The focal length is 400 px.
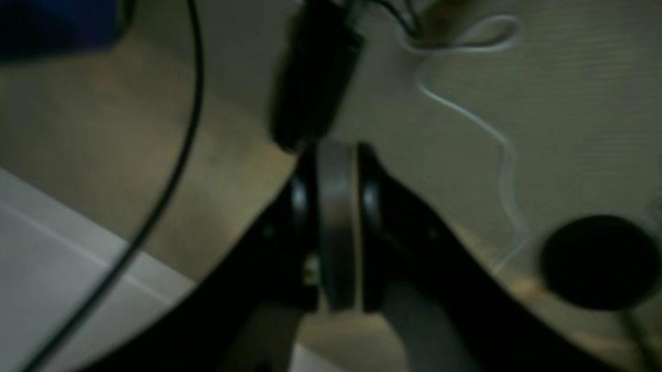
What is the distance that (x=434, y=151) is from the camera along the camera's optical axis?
2.505ft

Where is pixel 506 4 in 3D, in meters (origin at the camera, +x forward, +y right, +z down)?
(0.623, 0.275, -0.282)

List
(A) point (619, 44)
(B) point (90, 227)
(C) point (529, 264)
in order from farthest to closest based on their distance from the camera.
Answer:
(B) point (90, 227) > (C) point (529, 264) > (A) point (619, 44)

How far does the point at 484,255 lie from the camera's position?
0.828 meters

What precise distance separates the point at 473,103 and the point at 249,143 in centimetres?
48.3

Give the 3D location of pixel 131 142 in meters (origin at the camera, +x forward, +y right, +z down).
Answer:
(1.021, -0.491, -0.105)

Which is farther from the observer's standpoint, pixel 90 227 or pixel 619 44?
pixel 90 227

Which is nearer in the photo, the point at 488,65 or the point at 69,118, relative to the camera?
the point at 488,65

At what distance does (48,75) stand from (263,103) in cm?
57.1

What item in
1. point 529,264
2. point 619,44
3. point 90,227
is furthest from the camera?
point 90,227

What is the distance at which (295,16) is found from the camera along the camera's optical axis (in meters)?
0.757

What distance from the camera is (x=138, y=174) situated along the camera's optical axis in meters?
1.063

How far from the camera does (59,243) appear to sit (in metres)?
1.158

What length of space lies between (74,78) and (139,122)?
184 mm

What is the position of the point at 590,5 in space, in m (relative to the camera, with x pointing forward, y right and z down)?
(0.587, 0.388, -0.269)

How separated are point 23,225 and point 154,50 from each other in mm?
687

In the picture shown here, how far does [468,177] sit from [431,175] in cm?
7.1

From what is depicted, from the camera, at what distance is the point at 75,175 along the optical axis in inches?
44.89

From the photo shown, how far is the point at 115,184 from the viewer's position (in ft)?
3.632

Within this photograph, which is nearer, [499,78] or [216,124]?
[499,78]

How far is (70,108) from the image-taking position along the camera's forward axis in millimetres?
1038

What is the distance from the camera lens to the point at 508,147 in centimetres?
71.7

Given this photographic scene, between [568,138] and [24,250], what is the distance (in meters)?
1.342
